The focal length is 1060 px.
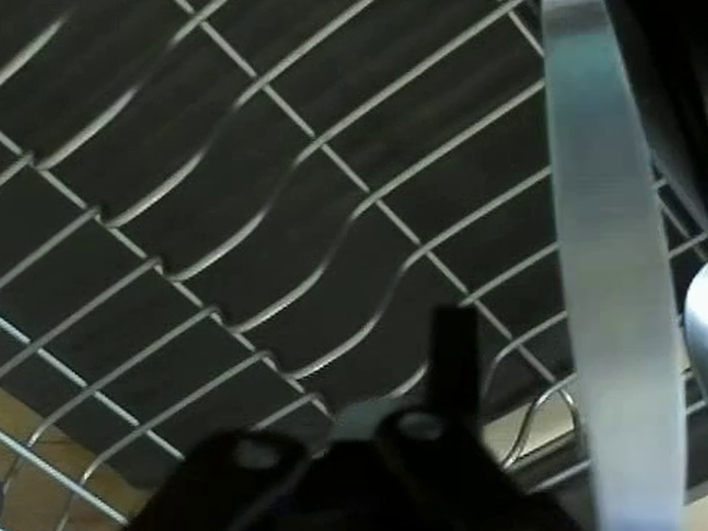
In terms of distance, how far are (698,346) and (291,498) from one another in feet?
0.555

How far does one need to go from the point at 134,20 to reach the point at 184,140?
0.047 metres

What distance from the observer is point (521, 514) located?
99mm

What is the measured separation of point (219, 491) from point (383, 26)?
27.3 cm

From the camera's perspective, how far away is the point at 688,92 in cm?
27.5

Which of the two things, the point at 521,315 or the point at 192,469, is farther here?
the point at 521,315

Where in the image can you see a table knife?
(619, 282)

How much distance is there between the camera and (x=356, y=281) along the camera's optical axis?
1.391 ft

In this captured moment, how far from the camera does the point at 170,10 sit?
1.195 feet

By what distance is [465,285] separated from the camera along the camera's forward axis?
0.422 meters

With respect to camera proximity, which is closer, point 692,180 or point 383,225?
point 692,180

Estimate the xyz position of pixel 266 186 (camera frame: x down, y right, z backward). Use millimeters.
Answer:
(-30, -32, -402)

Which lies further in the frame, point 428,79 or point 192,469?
point 428,79

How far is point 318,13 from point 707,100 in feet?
0.475

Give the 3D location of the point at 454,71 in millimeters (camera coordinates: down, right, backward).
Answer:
(-68, 36, -369)

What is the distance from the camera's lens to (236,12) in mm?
363

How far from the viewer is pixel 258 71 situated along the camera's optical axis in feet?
1.230

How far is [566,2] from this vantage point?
22.8 cm
